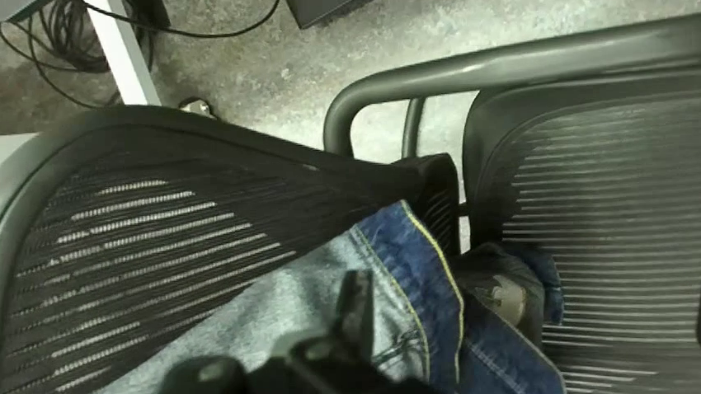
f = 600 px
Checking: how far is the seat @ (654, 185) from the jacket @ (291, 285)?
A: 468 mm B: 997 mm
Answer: A
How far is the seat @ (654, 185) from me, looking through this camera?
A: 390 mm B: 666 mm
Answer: B
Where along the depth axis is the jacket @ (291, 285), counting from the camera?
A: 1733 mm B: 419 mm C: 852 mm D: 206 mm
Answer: B
